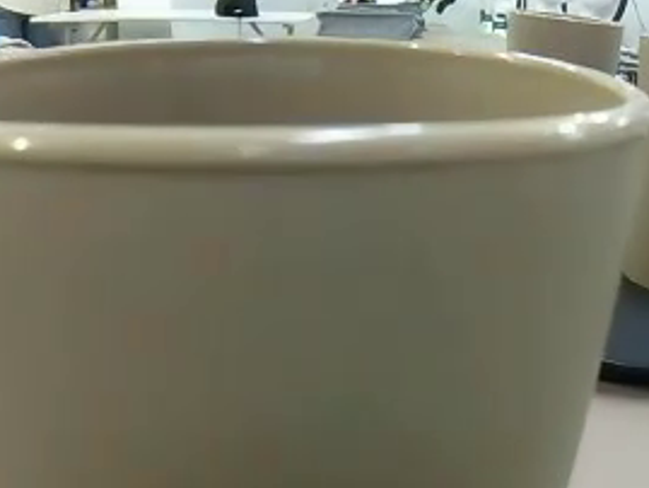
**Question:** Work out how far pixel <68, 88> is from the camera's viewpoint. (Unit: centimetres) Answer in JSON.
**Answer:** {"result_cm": 10.7}

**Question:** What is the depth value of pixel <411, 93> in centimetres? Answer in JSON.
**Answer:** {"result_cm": 11.5}

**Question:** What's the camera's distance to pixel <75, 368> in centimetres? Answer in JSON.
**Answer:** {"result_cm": 5.9}

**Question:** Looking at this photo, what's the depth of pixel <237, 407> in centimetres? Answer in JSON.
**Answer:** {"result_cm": 6.0}

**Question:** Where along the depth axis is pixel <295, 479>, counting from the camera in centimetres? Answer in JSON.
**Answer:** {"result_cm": 6.3}

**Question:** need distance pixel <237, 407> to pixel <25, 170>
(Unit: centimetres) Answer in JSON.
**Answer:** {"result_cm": 2.2}

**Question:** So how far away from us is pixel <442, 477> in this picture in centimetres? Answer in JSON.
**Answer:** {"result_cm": 6.7}

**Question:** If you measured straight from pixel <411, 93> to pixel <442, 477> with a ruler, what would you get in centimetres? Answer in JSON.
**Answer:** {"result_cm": 6.1}

